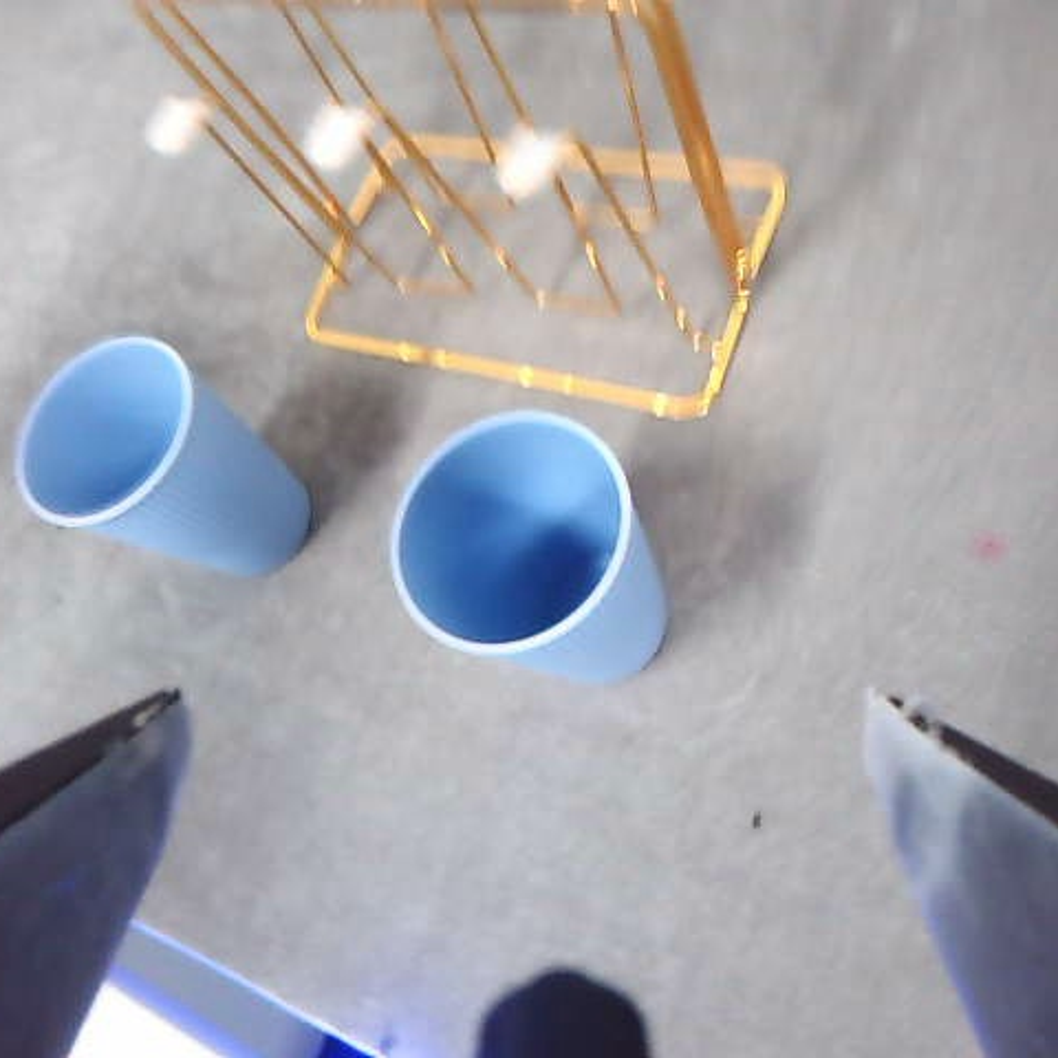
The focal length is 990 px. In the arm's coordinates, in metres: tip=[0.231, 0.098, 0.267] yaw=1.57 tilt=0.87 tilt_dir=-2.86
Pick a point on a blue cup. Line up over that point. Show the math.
Blue cup: at (133, 452)
Going straight down, the gripper lands at: (766, 904)
Error right in the picture ~ -0.258 m
Error up in the picture ~ 0.189 m
Picture right, in the arm's axes = (cos(yaw), sin(yaw)) = (cos(1.57), sin(1.57)) = (0.001, 1.000)
Picture up, in the arm's axes = (-sin(yaw), cos(yaw)) = (-1.000, 0.001)
Move = error right * picture right + error up * picture up = -0.258 * (0.001, 1.000) + 0.189 * (-1.000, 0.001) = (-0.189, -0.258) m
Target = tip + move = (0.231, 0.098) + (-0.189, -0.258) = (0.042, -0.160) m
Length of the move = sqrt((-0.189)**2 + (-0.258)**2) = 0.320 m
Lined up before moving (within 0.02 m)? 0.320 >= 0.02, so no
